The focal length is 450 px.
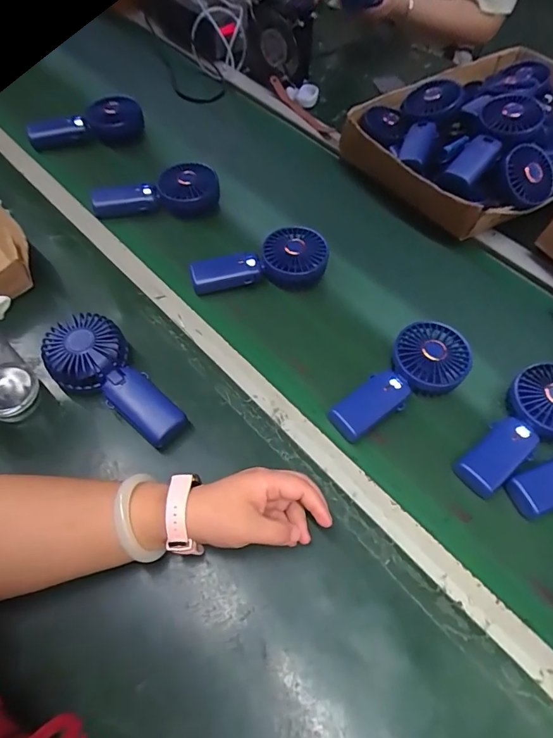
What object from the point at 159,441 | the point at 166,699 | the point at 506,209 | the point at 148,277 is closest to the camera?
the point at 166,699

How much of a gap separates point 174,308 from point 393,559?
0.368 metres

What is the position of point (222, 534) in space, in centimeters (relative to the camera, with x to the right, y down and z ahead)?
(-4.5, 13.7, 37.0)

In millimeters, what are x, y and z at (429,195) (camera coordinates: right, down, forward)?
(228, -258, 665)

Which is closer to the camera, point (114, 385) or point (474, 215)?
point (114, 385)

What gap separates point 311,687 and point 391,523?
0.517 ft

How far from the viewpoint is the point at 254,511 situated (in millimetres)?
370

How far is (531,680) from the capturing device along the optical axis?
380 millimetres

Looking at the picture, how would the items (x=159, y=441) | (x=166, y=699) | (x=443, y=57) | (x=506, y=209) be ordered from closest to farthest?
(x=166, y=699)
(x=159, y=441)
(x=506, y=209)
(x=443, y=57)

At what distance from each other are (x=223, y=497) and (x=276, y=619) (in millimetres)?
118

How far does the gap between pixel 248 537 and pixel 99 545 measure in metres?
0.122

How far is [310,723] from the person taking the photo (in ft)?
1.168

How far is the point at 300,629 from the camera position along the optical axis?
0.385 meters

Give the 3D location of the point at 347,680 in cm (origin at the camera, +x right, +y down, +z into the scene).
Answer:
(5.9, 25.8, 37.0)

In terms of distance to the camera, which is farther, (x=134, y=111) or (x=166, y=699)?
(x=134, y=111)

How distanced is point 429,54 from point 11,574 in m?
1.317

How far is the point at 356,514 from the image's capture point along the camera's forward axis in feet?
1.447

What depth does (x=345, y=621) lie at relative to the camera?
0.390 metres

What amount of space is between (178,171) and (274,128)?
224 mm

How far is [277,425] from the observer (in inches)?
19.11

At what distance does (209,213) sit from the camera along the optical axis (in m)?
0.619

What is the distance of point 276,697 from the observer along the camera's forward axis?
0.364 metres

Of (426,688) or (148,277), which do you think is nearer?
(426,688)
